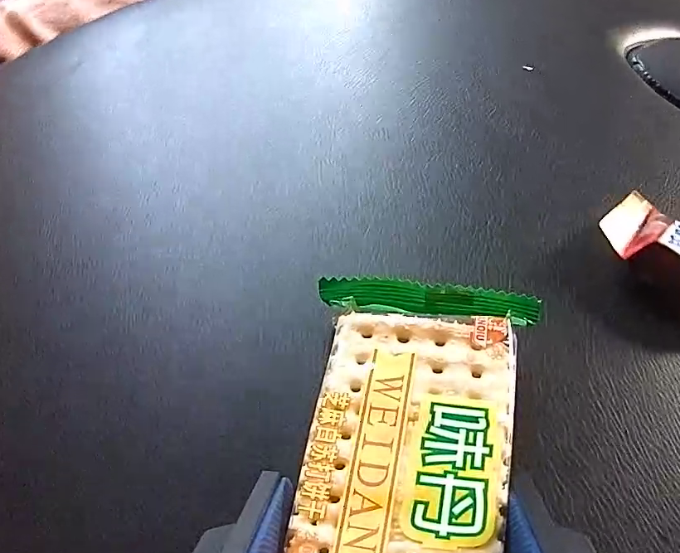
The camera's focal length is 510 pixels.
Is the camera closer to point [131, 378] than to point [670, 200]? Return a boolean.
true

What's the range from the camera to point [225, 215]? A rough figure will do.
approx. 7 inches

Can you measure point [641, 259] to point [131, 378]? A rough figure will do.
approx. 7 inches

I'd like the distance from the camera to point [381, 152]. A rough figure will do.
approx. 8 inches

